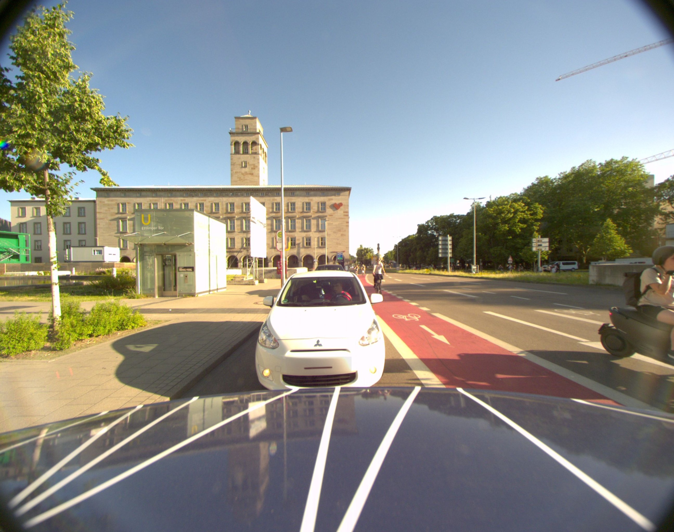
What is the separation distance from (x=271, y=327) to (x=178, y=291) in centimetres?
1067

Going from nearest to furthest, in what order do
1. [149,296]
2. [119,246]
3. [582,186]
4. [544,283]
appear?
[149,296]
[544,283]
[119,246]
[582,186]

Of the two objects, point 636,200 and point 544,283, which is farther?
point 636,200

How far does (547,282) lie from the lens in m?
15.0

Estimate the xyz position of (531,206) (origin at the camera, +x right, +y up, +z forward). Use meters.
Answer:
(42.63, 13.68, 52.15)

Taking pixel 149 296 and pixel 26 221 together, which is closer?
pixel 149 296

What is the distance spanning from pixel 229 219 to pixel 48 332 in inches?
2198

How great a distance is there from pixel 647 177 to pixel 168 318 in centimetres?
10324

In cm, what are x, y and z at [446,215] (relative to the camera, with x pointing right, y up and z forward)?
(3409, 1663, 7456)

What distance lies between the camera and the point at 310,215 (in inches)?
2189

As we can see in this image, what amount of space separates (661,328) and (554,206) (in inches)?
3074

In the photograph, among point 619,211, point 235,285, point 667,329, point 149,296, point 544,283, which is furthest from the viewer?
point 619,211

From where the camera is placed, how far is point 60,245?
58.3 metres

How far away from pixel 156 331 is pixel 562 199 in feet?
269

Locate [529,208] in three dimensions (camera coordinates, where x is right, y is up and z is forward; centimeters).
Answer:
(4303, 1347, 5324)

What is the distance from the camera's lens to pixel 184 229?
1127 centimetres

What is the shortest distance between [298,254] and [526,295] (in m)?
48.6

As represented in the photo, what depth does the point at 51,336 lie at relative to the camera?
4.85 m

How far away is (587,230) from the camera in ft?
164

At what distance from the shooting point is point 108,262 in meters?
42.8

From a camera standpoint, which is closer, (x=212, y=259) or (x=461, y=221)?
(x=212, y=259)

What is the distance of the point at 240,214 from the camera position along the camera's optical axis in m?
55.5

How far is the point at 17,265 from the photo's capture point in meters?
42.2
